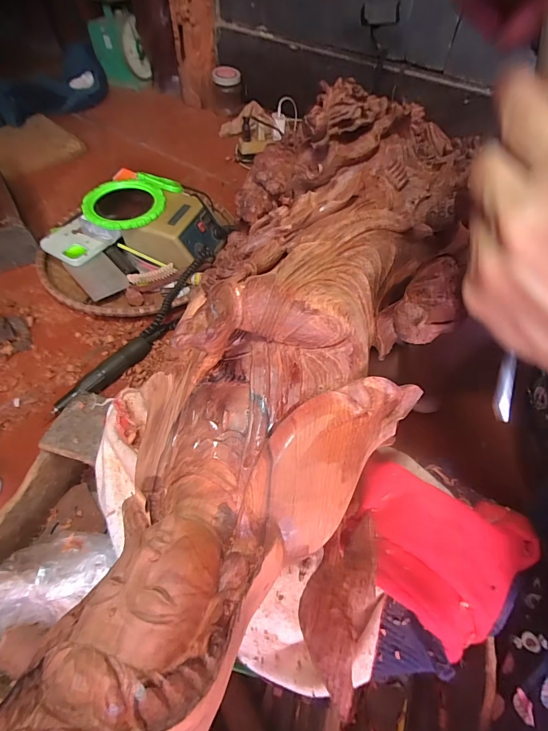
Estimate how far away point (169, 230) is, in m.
0.595
